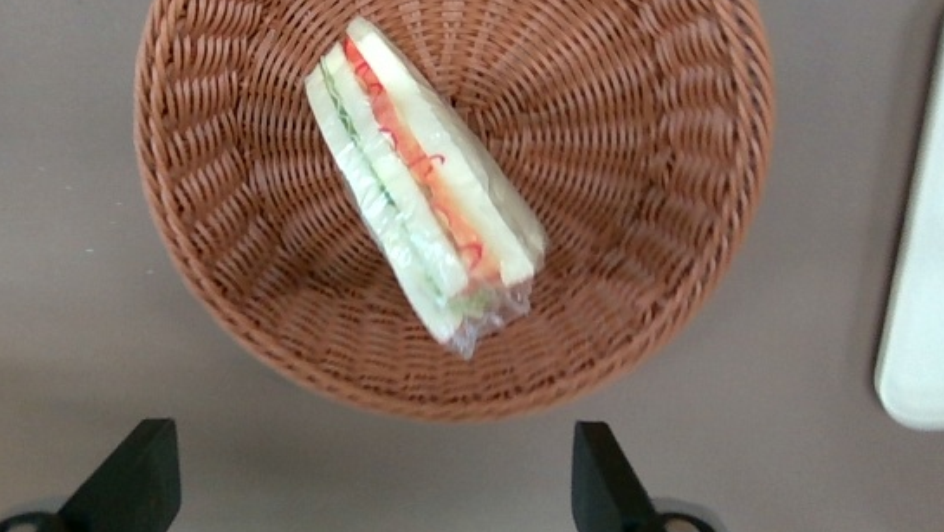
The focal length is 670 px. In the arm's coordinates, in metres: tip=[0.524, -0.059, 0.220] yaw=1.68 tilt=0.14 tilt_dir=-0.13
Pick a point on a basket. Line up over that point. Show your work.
Basket: pixel (633, 51)
Going straight down, the gripper lands at: (407, 266)
Error right in the image ≈ 0.107 m
Error up in the image ≈ 0.076 m
Image right, in the arm's axes = (cos(yaw), sin(yaw)) = (cos(1.68), sin(1.68)) = (-0.109, 0.994)
Image up, in the arm's axes = (-sin(yaw), cos(yaw)) = (-0.994, -0.109)
Move = error right × image right + error up × image up = 0.107 × (-0.109, 0.994) + 0.076 × (-0.994, -0.109) = (-0.087, 0.098) m
Goal = tip + move = (0.524, -0.059) + (-0.087, 0.098) = (0.437, 0.039) m
Length of the move = √((-0.087)² + 0.098²) = 0.131 m
Lined up before moving (within 0.02 m)? 0.131 ≥ 0.02, so no
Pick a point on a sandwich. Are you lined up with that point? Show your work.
Sandwich: pixel (423, 207)
Going straight down, the gripper lands at: (407, 266)
Error right in the image ≈ 0.006 m
Error up in the image ≈ 0.021 m
Image right, in the arm's axes = (cos(yaw), sin(yaw)) = (cos(1.68), sin(1.68)) = (-0.109, 0.994)
Image up, in the arm's axes = (-sin(yaw), cos(yaw)) = (-0.994, -0.109)
Move = error right × image right + error up × image up = 0.006 × (-0.109, 0.994) + 0.021 × (-0.994, -0.109) = (-0.022, 0.004) m
Goal = tip + move = (0.524, -0.059) + (-0.022, 0.004) = (0.502, -0.055) m
Length of the move = √((-0.022)² + 0.004²) = 0.022 m
Lined up (within 0.02 m)? 0.022 ≥ 0.02, so no
